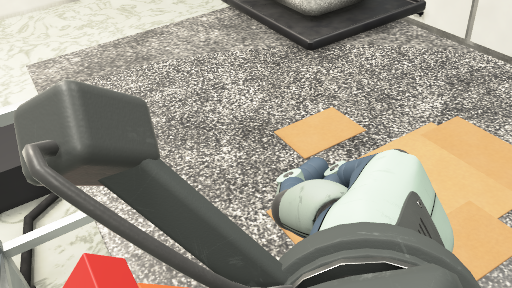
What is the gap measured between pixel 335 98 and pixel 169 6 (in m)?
2.846

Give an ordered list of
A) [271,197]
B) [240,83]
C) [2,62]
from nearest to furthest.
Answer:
[271,197], [240,83], [2,62]

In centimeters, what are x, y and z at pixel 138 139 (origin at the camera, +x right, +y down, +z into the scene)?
(-2.6, -0.1, 10.1)

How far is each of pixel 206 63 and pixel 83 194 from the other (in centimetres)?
105.8

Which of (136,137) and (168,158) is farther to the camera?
(168,158)

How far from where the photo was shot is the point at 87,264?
0.362 m

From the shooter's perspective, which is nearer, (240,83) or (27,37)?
(240,83)

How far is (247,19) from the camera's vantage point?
4.310ft

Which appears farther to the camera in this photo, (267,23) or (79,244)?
(79,244)

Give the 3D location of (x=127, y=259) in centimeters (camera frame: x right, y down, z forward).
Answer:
(-18.2, 16.4, 65.1)

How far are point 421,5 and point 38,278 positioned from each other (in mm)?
1466

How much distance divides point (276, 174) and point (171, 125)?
0.262 m

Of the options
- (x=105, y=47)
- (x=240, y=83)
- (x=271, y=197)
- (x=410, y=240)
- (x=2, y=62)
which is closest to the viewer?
(x=410, y=240)

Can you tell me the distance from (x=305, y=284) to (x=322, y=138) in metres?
0.729

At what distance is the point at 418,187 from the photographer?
179 mm

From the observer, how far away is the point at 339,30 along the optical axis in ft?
3.738

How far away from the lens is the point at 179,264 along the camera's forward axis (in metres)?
0.087

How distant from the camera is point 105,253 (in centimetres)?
160.1

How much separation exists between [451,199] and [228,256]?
653mm

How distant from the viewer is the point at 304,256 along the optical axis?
0.388 feet

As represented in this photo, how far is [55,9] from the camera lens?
3.644m

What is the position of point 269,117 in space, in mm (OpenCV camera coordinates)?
(27, -52, 908)

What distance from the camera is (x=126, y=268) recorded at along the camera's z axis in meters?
0.385
